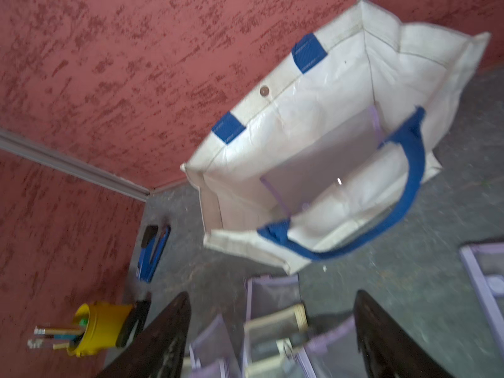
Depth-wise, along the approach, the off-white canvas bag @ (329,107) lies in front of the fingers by 11.5 inches.
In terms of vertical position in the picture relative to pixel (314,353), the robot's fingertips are further up.
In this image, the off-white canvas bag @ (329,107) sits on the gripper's right.
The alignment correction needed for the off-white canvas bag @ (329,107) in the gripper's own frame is 3.7 inches to the right and 1.5 inches up.
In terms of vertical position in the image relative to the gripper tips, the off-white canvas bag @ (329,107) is further up.
